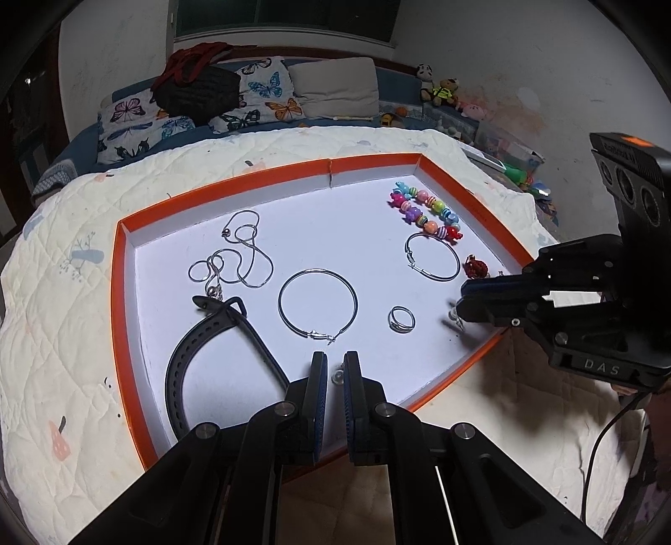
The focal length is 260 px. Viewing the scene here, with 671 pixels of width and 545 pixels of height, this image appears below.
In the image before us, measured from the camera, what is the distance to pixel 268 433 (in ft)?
0.219

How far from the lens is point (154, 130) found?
1035 millimetres

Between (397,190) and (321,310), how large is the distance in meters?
0.167

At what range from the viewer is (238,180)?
20.3 centimetres

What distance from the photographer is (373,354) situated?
16.7cm

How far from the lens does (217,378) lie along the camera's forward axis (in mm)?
141

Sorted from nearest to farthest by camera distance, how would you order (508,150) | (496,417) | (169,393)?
(169,393) → (496,417) → (508,150)

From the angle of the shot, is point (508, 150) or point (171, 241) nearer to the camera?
point (171, 241)

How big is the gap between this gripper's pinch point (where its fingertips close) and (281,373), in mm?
36

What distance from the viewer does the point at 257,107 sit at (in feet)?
4.202

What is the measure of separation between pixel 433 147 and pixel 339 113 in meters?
1.572

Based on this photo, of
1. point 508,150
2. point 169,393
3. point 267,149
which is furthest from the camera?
point 508,150

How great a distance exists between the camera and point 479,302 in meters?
0.155

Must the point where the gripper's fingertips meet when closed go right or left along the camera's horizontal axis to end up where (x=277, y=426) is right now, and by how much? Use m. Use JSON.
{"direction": "left", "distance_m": 0.018}

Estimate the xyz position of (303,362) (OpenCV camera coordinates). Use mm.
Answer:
(-20, 46, 157)

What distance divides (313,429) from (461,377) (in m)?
0.135

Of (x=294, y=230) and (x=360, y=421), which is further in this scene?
(x=294, y=230)

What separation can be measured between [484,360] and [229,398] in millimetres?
184

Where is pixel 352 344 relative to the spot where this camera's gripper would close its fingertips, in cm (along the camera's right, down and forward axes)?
(1.2, 0.2, 3.9)

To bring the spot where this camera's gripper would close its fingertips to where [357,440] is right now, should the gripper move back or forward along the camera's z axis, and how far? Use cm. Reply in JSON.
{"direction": "back", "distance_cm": 6.0}

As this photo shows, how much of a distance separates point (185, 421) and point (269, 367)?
0.065 metres

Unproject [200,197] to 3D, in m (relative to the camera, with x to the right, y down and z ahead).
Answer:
(-0.118, -0.080, 0.193)

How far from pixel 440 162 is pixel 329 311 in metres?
0.367

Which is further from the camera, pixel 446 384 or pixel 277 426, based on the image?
pixel 446 384

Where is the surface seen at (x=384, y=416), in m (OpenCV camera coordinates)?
(0.016, 0.042, 0.076)

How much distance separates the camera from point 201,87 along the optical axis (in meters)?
1.045

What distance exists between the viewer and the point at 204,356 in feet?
0.483
